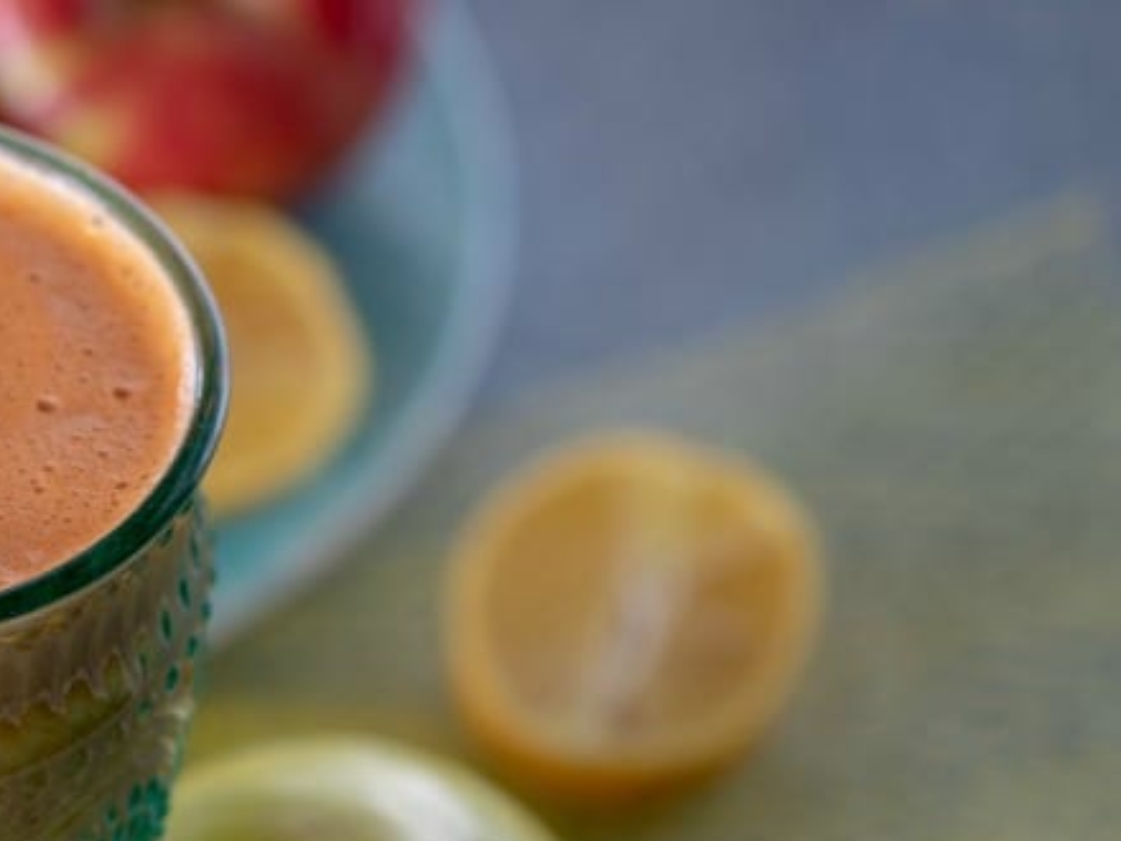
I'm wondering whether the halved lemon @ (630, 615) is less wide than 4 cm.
no
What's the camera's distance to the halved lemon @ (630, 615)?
~57.4 cm
